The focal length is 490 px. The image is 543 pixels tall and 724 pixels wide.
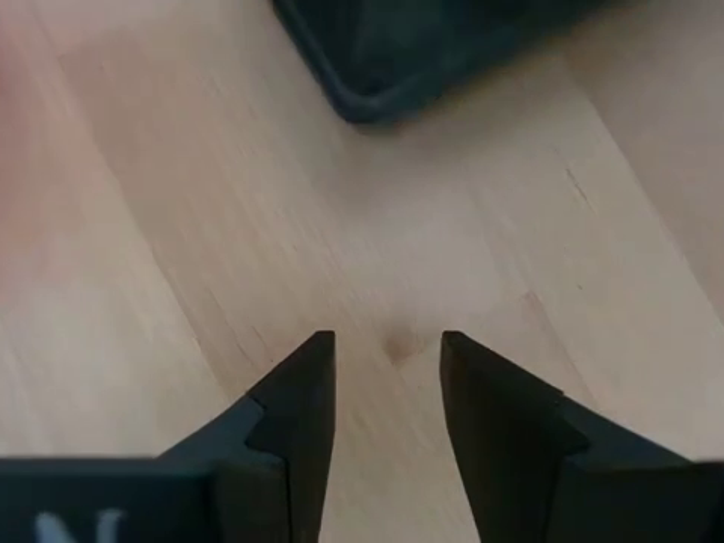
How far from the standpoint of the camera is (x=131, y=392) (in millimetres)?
137

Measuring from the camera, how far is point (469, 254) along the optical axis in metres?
0.147

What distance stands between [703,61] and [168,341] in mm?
185

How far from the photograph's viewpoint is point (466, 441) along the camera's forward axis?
8.9 centimetres

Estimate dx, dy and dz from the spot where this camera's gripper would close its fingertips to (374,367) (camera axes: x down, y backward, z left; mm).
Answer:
(9, -33, 3)

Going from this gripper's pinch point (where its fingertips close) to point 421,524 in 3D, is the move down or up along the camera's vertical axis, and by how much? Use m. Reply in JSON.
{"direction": "down", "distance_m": 0.053}

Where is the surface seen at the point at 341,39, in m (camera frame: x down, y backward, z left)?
(-0.070, -0.148, 0.006)

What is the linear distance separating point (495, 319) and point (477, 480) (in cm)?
6.8

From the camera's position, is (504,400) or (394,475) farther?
(394,475)

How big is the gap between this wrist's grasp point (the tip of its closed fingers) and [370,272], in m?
0.040

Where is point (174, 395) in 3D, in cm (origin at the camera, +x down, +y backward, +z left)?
(3.6, -13.7, 5.4)

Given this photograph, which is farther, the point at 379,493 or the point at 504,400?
the point at 379,493

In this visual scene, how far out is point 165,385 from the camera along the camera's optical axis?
138mm

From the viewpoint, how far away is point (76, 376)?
0.446 feet

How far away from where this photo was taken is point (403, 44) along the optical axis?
14.9 centimetres

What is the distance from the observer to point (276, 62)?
0.490ft

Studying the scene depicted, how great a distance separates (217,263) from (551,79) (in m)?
0.117

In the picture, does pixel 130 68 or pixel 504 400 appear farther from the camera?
pixel 130 68

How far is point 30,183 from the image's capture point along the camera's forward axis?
141 mm

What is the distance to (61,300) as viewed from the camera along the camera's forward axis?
0.138 meters

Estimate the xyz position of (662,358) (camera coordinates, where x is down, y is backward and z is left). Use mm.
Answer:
(26, -148, -90)

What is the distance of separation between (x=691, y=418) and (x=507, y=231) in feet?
0.256

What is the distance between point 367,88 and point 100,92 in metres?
0.081

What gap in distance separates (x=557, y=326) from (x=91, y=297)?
0.137 metres

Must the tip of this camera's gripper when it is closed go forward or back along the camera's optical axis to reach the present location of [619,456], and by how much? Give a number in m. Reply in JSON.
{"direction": "back", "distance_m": 0.051}
